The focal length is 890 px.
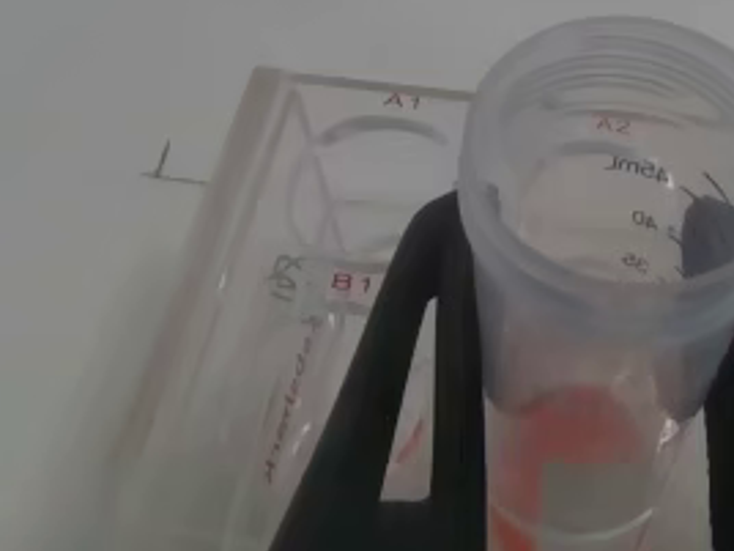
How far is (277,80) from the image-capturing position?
0.807 feet

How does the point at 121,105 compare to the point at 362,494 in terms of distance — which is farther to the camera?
the point at 121,105

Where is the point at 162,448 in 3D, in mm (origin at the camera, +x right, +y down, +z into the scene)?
(-43, 37, 203)

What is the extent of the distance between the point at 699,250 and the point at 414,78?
0.476ft

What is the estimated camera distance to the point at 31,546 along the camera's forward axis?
0.196 meters

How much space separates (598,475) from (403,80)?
0.155 metres

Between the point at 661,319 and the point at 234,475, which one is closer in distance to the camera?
the point at 661,319

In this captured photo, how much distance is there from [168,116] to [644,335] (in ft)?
0.611

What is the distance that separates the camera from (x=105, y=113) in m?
0.253

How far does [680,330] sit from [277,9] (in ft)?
0.668

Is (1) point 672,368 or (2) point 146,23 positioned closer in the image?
(1) point 672,368

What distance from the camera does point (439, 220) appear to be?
0.115 metres

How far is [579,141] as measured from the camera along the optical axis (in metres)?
0.113

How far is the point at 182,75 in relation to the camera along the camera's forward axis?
0.257 meters

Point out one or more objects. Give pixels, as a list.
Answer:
- clear rack (291, 283)

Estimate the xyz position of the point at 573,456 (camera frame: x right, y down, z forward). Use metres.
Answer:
(0.027, 0.023, 0.112)

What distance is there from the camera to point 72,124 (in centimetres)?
25.3

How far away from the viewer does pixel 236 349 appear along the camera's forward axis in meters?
0.212
